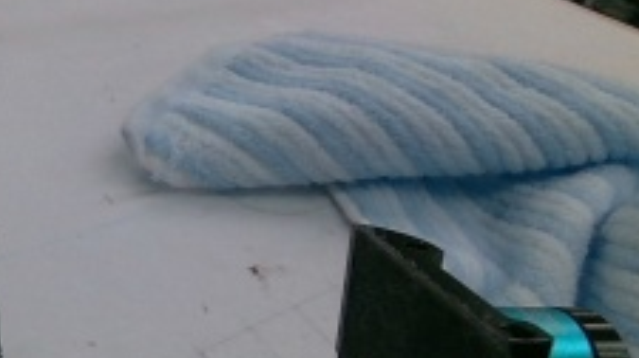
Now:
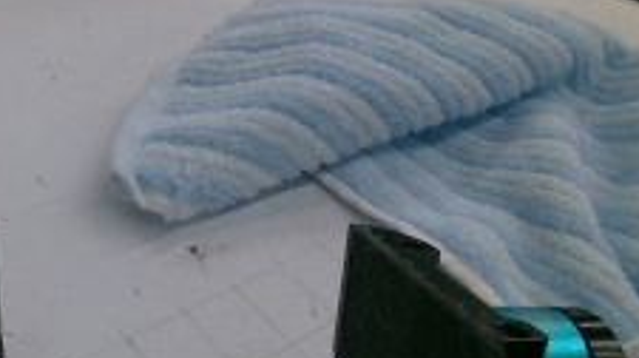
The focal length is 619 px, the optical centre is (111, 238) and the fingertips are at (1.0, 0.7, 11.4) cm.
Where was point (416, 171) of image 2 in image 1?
[441, 218]
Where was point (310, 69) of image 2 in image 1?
[337, 89]
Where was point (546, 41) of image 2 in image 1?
[573, 82]
